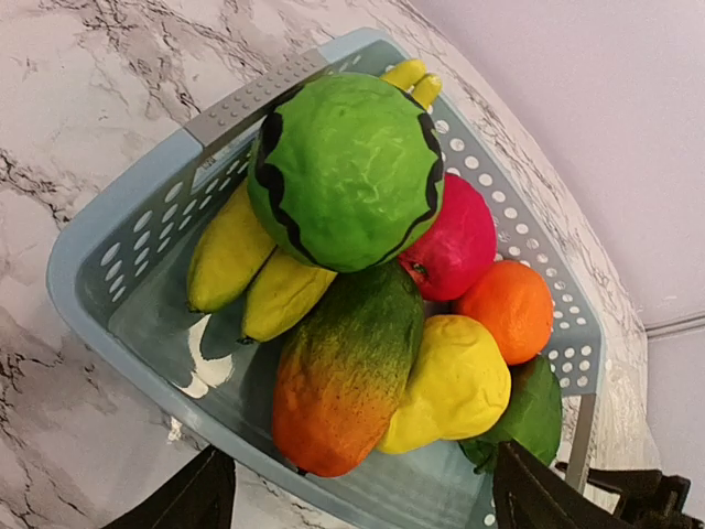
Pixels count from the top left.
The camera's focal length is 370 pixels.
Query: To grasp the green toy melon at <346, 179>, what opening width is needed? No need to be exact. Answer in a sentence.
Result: My estimate is 0.07m.
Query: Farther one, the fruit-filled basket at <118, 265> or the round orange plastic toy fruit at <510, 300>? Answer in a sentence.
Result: I'd go with the round orange plastic toy fruit.
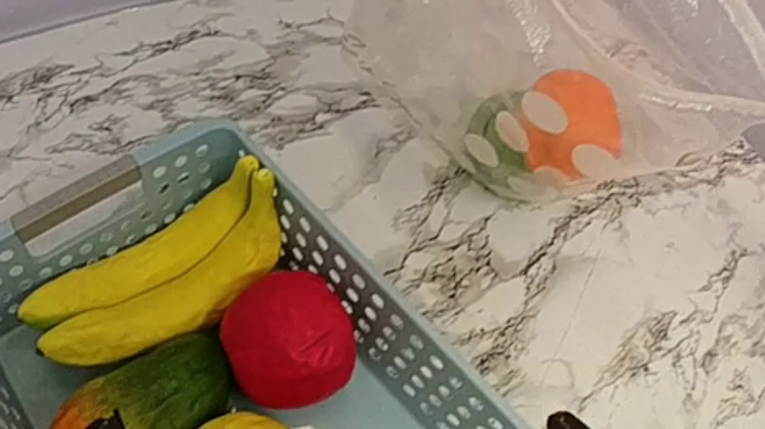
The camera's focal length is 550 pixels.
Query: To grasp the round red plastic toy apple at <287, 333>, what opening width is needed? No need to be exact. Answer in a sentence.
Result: My estimate is 0.06m.
